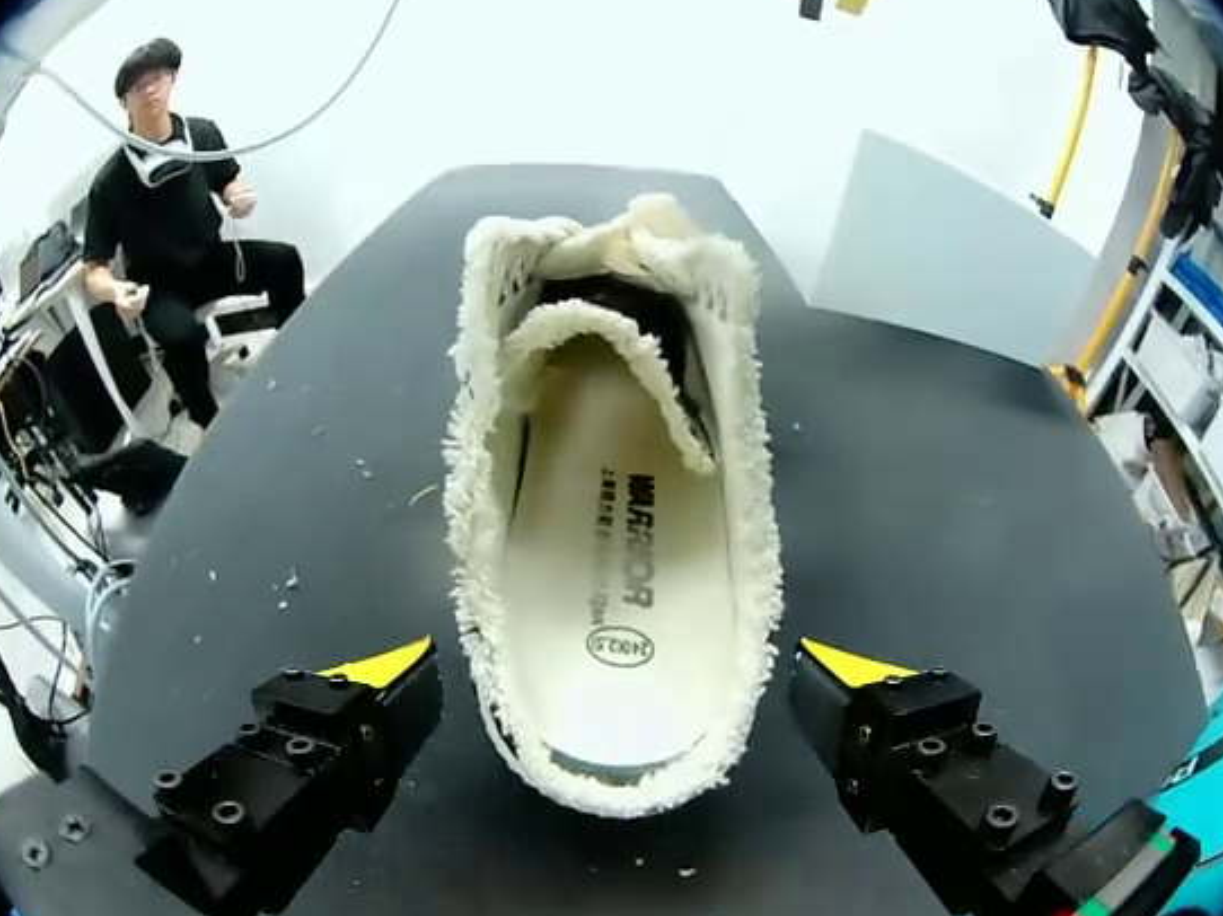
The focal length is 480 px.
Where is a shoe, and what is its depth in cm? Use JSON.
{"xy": [605, 450], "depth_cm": 15.8}
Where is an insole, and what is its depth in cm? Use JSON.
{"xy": [614, 556], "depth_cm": 13.6}
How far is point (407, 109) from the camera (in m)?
1.040
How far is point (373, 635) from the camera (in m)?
0.138
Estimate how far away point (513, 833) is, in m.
0.104
